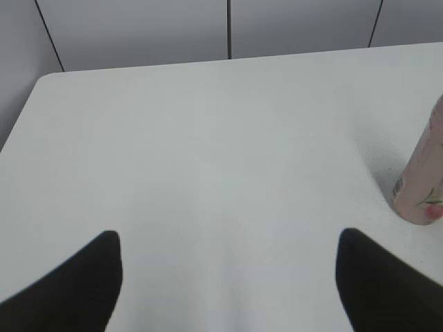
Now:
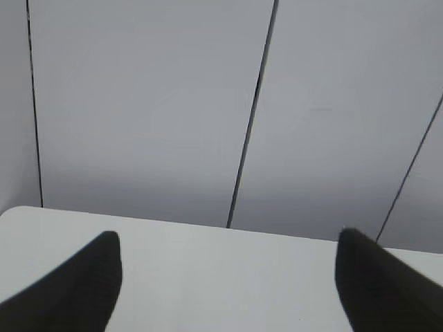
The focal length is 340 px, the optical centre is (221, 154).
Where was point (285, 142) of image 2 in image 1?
out of view
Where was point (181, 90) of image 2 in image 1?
out of view
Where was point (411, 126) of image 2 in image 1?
out of view
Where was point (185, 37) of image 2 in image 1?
out of view
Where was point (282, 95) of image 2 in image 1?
out of view
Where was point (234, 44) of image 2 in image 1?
out of view
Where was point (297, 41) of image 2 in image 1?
out of view
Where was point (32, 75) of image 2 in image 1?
out of view
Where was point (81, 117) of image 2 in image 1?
out of view
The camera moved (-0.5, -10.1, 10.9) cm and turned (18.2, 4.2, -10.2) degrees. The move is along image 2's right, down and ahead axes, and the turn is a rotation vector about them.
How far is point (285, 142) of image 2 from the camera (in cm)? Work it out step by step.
Same point in image 1: out of view, so can't triangulate
Estimated depth ≈ 60.0 cm
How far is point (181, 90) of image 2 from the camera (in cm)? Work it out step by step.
Same point in image 1: out of view, so can't triangulate
Estimated depth ≈ 55.2 cm
